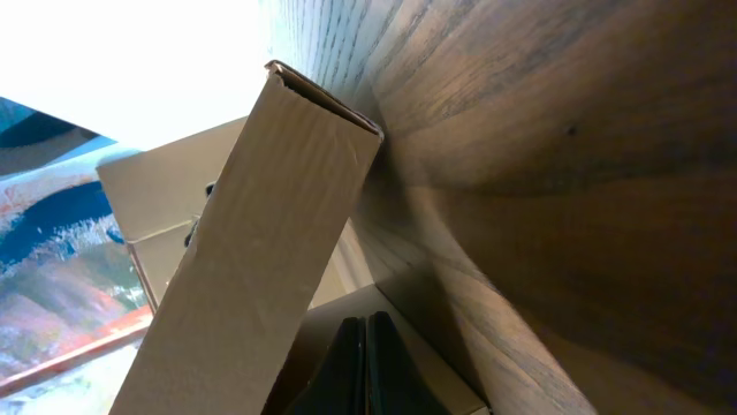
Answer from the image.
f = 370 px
The point at column 608, row 90 is it farther from camera than the point at column 395, row 140?
Answer: no
Farther one, the point at column 503, row 142 or the point at column 389, row 210?
Answer: the point at column 389, row 210
When you look at this photo, can you tell me which of the two, the point at column 100, row 78 or the point at column 684, row 306, is positioned farther away from the camera that took it?
Answer: the point at column 100, row 78
The point at column 28, row 166 — depth, in centimetres?
Answer: 88.1 centimeters
